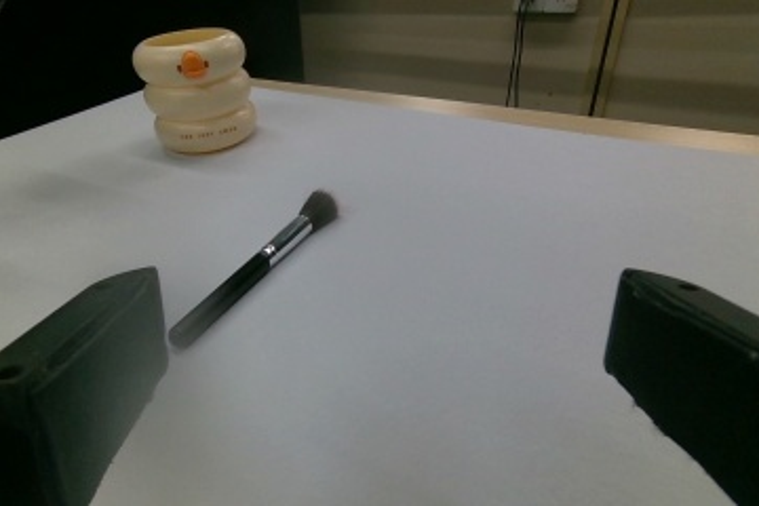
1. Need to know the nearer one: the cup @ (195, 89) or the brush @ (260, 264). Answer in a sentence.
The brush is closer to the camera.
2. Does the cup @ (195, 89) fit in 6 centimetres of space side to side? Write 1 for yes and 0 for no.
0
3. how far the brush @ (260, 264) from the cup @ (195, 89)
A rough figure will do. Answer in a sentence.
It comes to 22 centimetres.
